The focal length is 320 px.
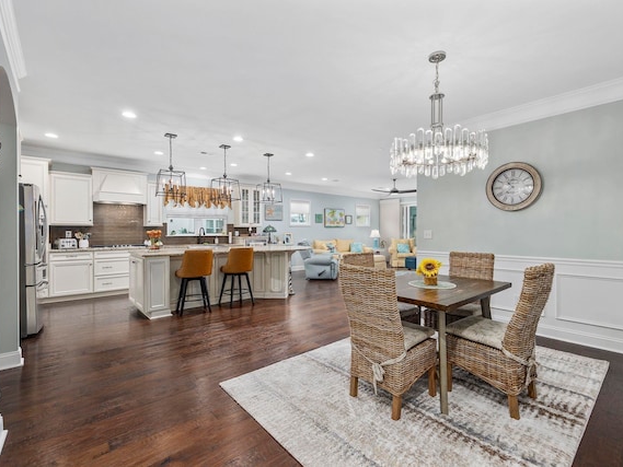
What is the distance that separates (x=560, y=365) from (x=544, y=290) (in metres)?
1.29

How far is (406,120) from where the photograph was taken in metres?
4.06

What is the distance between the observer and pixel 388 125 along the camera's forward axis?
425 cm

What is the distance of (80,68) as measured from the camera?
2.82 metres

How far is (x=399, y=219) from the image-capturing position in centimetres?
1165

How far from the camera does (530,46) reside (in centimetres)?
239

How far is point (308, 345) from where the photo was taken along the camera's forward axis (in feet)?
11.1

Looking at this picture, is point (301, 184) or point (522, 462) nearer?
point (522, 462)

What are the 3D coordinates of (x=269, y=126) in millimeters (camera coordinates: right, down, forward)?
(-556, -1439, 4322)

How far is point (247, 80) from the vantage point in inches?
119

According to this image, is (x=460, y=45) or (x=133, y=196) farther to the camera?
(x=133, y=196)

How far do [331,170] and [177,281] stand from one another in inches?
163

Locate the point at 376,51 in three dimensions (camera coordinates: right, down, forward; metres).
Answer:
(0.51, -1.42, 2.50)

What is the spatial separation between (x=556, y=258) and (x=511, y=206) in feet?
2.38

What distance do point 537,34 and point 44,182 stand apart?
6.63 m

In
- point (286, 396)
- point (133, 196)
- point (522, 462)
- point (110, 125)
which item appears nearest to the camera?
point (522, 462)

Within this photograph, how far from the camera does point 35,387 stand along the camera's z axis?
250 centimetres

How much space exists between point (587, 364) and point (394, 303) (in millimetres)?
2226

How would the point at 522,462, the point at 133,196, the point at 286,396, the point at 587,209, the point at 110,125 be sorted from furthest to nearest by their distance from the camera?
the point at 133,196
the point at 110,125
the point at 587,209
the point at 286,396
the point at 522,462

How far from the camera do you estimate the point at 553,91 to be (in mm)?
3149

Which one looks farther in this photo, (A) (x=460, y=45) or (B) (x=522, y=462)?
(A) (x=460, y=45)

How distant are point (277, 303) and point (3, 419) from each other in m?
3.43

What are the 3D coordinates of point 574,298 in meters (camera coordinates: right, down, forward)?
(2.77, 0.68, 3.32)
